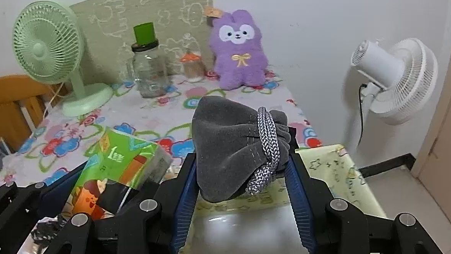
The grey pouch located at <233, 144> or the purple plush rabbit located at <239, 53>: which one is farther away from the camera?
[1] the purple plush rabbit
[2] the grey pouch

[1] the purple plush rabbit

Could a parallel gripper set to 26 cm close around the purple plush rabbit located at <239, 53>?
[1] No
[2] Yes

[2] Yes

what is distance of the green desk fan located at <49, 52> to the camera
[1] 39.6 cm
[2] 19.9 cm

[1] 39.6 cm

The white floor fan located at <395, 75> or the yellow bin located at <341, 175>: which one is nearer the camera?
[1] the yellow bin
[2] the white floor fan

[1] the yellow bin

